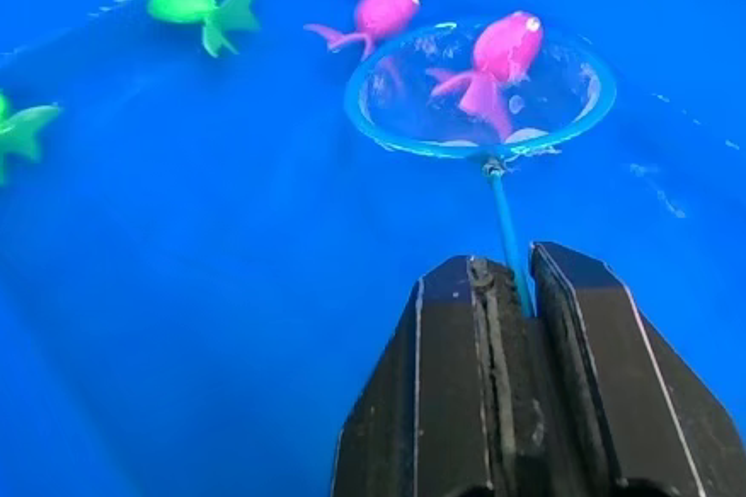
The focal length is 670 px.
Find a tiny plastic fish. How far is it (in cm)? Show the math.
Pixel: (188, 4)
Edges: (158, 19), (255, 21)
Apparent span = √((255 − 158)² + (21 − 19)²) = 97 px
True span ≈ 3.1 cm
Distance = focal length × true span / apparent span = 670 × 3.1 / 97 = 21.4 cm
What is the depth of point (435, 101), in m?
0.181
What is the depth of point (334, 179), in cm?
20.2
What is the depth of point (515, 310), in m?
0.078
